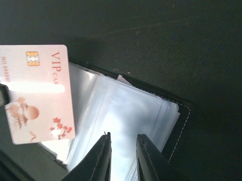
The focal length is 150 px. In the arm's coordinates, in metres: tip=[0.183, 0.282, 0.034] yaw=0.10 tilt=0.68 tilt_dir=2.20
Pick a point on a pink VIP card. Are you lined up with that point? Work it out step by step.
Pink VIP card: at (38, 94)
Where the gripper would land if lowered straight down: (131, 137)
Gap right in the picture ~ -0.069 m
Gap up in the picture ~ 0.033 m
Picture right, in the arm's axes = (cos(yaw), sin(yaw)) = (cos(0.10), sin(0.10)) = (0.995, 0.100)
Picture up, in the arm's axes = (-sin(yaw), cos(yaw)) = (-0.100, 0.995)
Move = gap right * picture right + gap up * picture up = -0.069 * (0.995, 0.100) + 0.033 * (-0.100, 0.995) = (-0.072, 0.026) m
Goal = tip + move = (0.183, 0.282) + (-0.072, 0.026) = (0.111, 0.308) m
Distance to move = sqrt((-0.072)**2 + 0.026**2) = 0.077 m
Lined up (within 0.02 m)? 0.077 >= 0.02, so no
